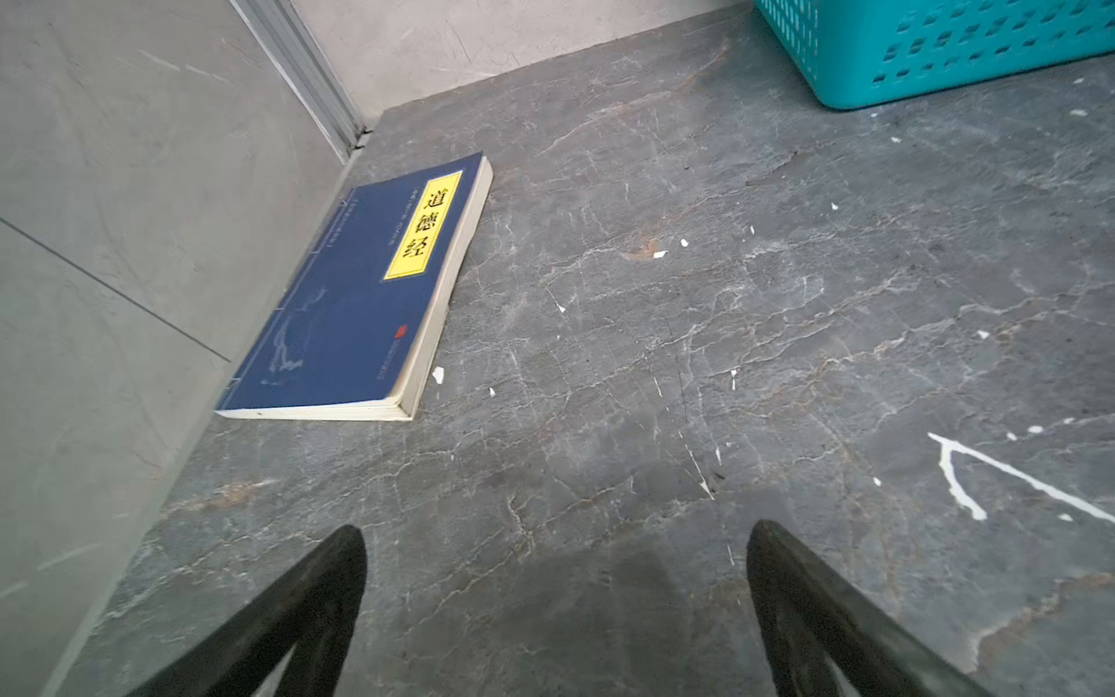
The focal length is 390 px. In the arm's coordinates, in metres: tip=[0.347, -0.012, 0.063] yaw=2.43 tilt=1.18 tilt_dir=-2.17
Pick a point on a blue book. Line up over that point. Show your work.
Blue book: at (362, 303)
Spot straight below the gripper: (594, 594)
Error right in the picture ≈ -0.131 m
Error up in the picture ≈ 0.147 m
Picture right, in the arm's axes = (cos(yaw), sin(yaw)) = (cos(2.43), sin(2.43)) = (-0.757, 0.653)
Picture up, in the arm's axes = (-sin(yaw), cos(yaw)) = (-0.653, -0.757)
Move = error right × picture right + error up × picture up = -0.131 × (-0.757, 0.653) + 0.147 × (-0.653, -0.757) = (0.003, -0.197) m
Target = tip + move = (0.347, -0.012) + (0.003, -0.197) = (0.350, -0.209) m
Length of the move = √(0.003² + (-0.197)²) = 0.197 m
Lined up before the move (within 0.02 m)? 0.197 ≥ 0.02, so no
